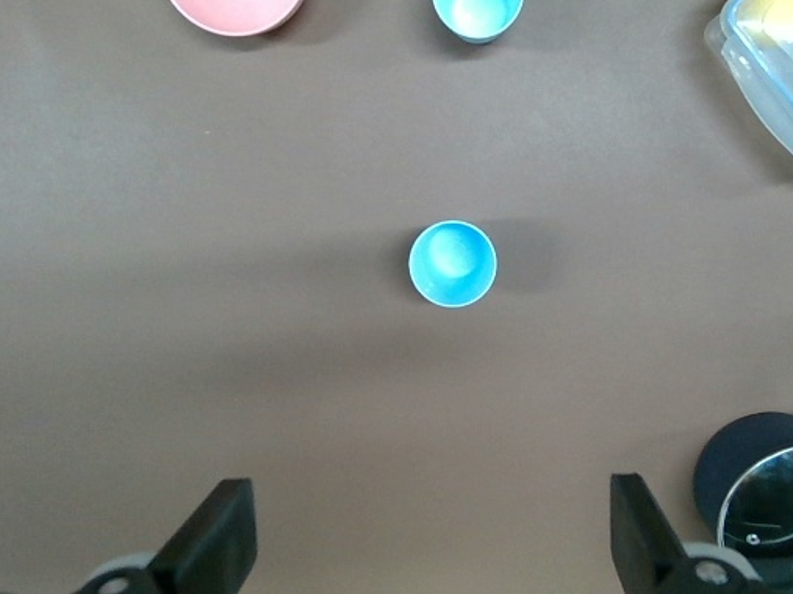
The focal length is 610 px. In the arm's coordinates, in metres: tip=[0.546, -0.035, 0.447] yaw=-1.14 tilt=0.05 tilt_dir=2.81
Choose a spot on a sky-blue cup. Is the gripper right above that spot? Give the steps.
Sky-blue cup: pixel (451, 260)
Where the gripper would land: (475, 255)
Error right in the image: about -0.025 m
Error up in the image: about -0.005 m
Image right, in the arm's axes = (cos(yaw), sin(yaw)) = (cos(-1.14), sin(-1.14)) = (0.418, -0.909)
Image up, in the arm's axes = (-sin(yaw), cos(yaw)) = (0.909, 0.418)
Move = error right * image right + error up * image up = -0.025 * (0.418, -0.909) + (-0.005) * (0.909, 0.418) = (-0.015, 0.021) m
Goal = tip + move = (0.546, -0.035) + (-0.015, 0.021) = (0.531, -0.014) m
Distance to move = sqrt((-0.015)^2 + 0.021^2) = 0.026 m
Lined up (within 0.02 m)? 0.026 >= 0.02, so no
